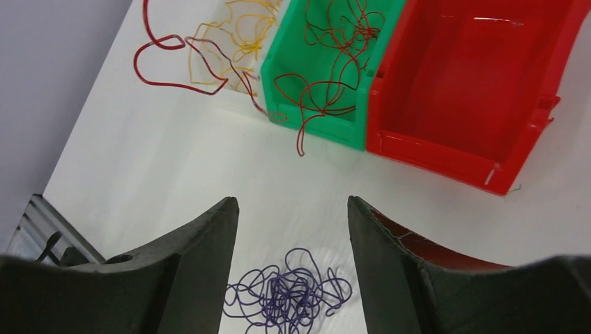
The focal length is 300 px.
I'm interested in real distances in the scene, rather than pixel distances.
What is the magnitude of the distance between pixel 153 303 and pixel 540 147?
1.008 ft

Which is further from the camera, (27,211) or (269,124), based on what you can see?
(27,211)

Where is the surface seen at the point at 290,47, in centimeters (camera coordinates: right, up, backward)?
(-0.4, 12.8, -32.0)

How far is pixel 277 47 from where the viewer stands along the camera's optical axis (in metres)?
0.308

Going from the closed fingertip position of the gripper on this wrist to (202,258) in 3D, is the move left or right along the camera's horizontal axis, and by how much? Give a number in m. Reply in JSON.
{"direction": "left", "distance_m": 0.027}

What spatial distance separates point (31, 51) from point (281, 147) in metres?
0.551

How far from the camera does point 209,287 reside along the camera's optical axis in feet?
0.329

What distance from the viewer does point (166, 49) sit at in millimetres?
533

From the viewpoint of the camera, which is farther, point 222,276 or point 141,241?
point 141,241

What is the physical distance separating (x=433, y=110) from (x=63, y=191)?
26.18 inches

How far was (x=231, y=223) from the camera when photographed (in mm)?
133

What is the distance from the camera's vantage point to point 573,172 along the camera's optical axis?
0.238 meters

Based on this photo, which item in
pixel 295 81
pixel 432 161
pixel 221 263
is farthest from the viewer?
pixel 295 81

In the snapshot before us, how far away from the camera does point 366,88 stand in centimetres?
25.2

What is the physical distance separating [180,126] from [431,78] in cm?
35.8

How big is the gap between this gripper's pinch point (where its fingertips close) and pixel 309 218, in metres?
0.189

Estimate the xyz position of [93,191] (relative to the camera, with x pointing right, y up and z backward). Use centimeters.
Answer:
(-36.1, -4.3, -53.7)

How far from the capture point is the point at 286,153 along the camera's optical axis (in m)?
0.367

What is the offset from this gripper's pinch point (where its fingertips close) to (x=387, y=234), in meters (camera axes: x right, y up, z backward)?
(0.031, -0.004, 0.055)

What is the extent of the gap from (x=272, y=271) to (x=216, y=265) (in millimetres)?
244

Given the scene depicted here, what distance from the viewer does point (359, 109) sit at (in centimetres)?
26.6

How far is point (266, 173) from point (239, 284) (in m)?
0.136

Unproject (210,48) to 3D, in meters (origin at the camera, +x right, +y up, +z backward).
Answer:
(-0.103, 0.148, -0.370)

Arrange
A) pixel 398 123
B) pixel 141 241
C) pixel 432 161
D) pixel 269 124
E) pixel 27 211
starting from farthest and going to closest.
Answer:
pixel 27 211, pixel 141 241, pixel 269 124, pixel 398 123, pixel 432 161

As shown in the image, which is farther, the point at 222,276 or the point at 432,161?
the point at 432,161

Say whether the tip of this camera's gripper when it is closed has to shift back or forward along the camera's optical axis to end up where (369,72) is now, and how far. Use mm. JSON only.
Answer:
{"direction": "forward", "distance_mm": 105}

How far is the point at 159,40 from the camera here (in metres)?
0.549
